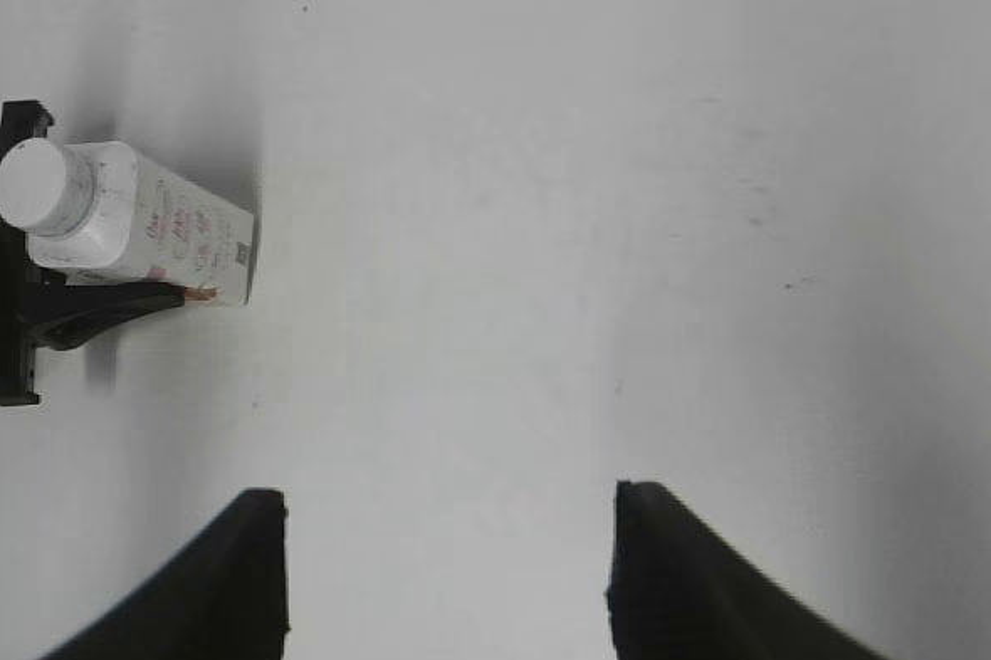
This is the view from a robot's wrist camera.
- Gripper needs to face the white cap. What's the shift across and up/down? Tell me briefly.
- Jog 0.161 m left and 0.003 m up.
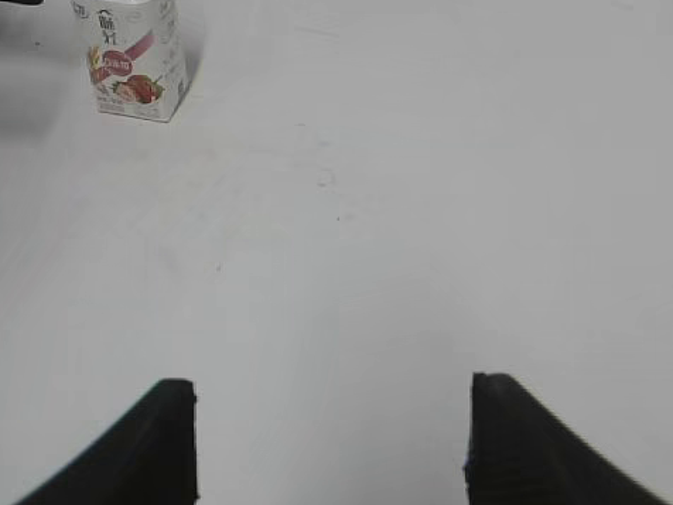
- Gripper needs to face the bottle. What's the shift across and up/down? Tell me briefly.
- Jog 0.121 m left and 0.050 m up.
